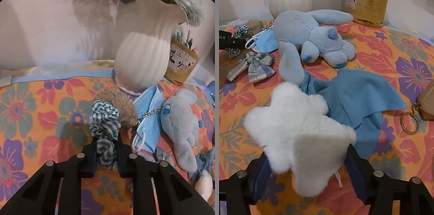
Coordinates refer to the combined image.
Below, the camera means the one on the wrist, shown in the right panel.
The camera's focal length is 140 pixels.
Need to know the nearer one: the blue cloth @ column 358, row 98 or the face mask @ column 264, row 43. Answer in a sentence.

Of the blue cloth @ column 358, row 98 and the face mask @ column 264, row 43, nearest the camera position is the blue cloth.

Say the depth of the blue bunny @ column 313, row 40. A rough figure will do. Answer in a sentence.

Seen from the camera, the blue bunny @ column 313, row 40 lies at a depth of 174 millimeters.

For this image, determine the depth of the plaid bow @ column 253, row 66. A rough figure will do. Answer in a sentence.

The plaid bow @ column 253, row 66 sits 168 millimeters from the camera.

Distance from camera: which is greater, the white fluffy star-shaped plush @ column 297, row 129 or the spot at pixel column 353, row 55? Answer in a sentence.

When the white fluffy star-shaped plush @ column 297, row 129 and the spot at pixel column 353, row 55 are compared by camera distance, the farther is the spot at pixel column 353, row 55.

